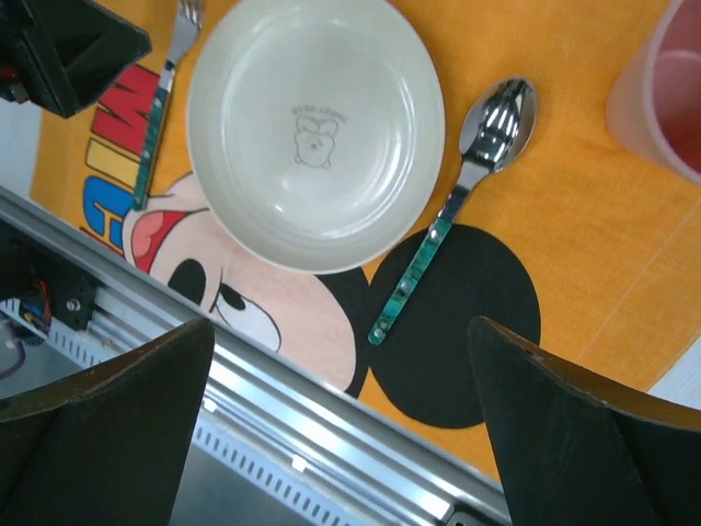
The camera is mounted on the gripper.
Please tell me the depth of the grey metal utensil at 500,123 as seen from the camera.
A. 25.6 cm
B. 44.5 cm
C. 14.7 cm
A
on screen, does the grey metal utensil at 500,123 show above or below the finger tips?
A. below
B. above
B
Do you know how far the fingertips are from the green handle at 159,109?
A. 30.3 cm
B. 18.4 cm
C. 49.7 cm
A
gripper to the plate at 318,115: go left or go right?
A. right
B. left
B
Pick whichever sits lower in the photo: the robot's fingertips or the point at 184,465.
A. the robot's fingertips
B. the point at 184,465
B
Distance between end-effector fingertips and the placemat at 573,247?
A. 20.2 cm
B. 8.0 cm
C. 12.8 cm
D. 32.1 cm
A
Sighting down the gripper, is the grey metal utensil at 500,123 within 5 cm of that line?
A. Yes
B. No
B
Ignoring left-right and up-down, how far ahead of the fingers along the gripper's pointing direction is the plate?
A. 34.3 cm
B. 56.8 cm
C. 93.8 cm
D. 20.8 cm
D
